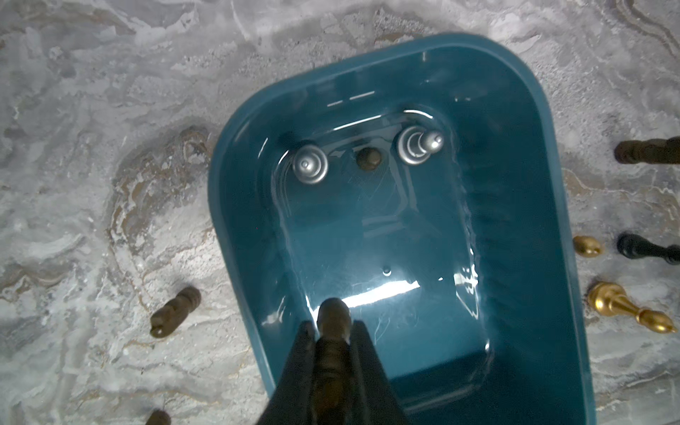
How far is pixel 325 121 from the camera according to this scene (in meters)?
0.159

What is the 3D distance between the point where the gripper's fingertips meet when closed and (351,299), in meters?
0.088

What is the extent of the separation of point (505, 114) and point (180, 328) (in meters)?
0.254

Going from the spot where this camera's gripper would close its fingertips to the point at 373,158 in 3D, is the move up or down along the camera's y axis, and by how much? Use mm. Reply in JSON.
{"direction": "up", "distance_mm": 75}

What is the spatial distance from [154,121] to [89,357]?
0.178 metres

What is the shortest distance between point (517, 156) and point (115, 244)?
0.873 ft

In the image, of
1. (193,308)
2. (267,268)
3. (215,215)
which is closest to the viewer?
(215,215)

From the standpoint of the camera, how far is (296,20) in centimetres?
16.0

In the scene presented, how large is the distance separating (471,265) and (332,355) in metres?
0.140

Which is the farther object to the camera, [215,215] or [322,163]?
[322,163]

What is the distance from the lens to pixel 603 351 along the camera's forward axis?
196 mm

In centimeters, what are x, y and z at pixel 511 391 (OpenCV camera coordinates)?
(12.5, 12.7, 16.8)

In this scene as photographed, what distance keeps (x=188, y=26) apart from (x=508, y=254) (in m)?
0.251

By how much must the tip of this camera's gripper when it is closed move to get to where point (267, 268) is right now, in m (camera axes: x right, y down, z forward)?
(-0.041, -0.012, 0.049)

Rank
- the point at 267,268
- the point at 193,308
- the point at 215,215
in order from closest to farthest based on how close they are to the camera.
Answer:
the point at 215,215 → the point at 267,268 → the point at 193,308

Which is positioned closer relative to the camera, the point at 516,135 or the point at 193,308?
the point at 516,135

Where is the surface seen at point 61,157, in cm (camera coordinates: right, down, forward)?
(-19.2, -2.8, 16.6)

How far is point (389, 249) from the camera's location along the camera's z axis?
177 mm

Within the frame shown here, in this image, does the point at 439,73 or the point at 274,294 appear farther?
the point at 274,294

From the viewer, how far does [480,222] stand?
168 mm

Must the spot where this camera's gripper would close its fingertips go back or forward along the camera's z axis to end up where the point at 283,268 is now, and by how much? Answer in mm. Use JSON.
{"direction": "forward", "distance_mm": 72}

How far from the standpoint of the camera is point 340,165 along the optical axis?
0.552 feet

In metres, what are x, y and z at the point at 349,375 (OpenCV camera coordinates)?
(0.005, 0.055, 0.081)

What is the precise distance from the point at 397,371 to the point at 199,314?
16.0cm

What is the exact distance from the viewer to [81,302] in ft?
0.585

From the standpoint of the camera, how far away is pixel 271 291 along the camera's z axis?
0.465ft

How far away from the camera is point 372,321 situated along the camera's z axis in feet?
0.601
